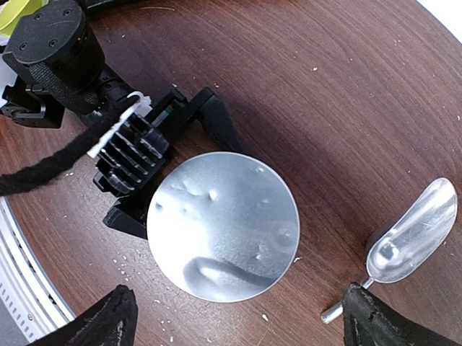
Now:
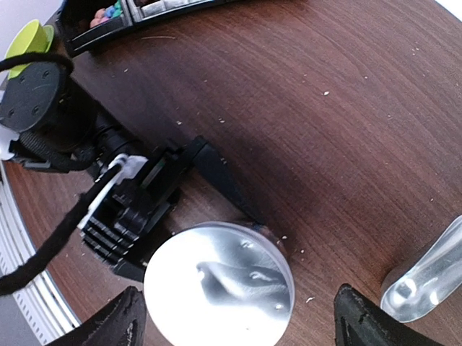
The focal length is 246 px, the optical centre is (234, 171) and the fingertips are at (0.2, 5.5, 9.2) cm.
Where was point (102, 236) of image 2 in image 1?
[124, 153]
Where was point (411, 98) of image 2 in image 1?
[391, 81]
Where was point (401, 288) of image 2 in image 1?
[384, 250]
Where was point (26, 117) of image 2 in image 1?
[40, 50]
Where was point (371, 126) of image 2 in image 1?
[354, 101]
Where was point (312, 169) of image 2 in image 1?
[300, 134]
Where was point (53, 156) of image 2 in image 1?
[62, 91]
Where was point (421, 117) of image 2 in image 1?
[400, 98]
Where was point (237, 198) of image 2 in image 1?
[238, 148]
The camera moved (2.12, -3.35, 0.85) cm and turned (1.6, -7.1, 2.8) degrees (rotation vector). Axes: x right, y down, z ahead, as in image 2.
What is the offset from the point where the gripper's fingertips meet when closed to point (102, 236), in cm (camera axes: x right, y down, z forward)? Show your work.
Match in image 1: (124, 153)
Lens distortion: too large to triangulate
Depth by eye ≈ 9.8 cm
Right of the camera ≈ -6.1 cm
Down from the camera ≈ 3.0 cm
Offset = (right, down, depth) - fingertips = (-6.1, 3.0, 9.8) - (0.2, 5.5, 9.2) = (-6.3, -2.5, 0.6) cm
Between the fingers? no
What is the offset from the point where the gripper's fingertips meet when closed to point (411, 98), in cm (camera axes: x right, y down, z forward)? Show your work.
Match in image 1: (391, 81)
Lens distortion: too large to triangulate
Depth by eye ≈ 21.6 cm
Right of the camera ≈ 19.7 cm
Down from the camera ≈ -8.2 cm
Offset = (right, down, depth) - fingertips = (19.7, -8.2, 21.6) - (0.2, 5.5, 9.2) = (19.5, -13.7, 12.4) cm
Between the fingers? no
